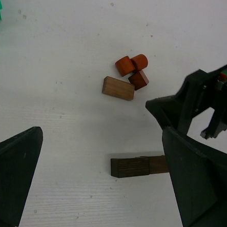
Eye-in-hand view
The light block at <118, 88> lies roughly 231 mm from the fingertips.
